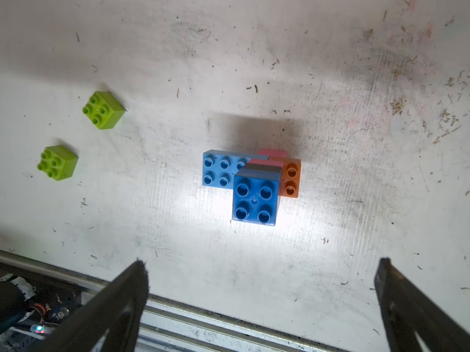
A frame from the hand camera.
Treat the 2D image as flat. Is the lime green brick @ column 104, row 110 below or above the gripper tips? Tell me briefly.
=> In the 2D image, the lime green brick @ column 104, row 110 is above the gripper tips.
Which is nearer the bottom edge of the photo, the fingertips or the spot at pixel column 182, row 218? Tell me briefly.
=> The fingertips are nearer the bottom of the photo than the spot at pixel column 182, row 218.
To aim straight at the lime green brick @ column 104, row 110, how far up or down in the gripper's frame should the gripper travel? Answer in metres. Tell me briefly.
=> A correction of 0.009 m up.
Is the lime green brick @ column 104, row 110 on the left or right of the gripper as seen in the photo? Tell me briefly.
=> Should be left.
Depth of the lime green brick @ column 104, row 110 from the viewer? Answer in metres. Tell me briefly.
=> Somewhere near 0.266 m.
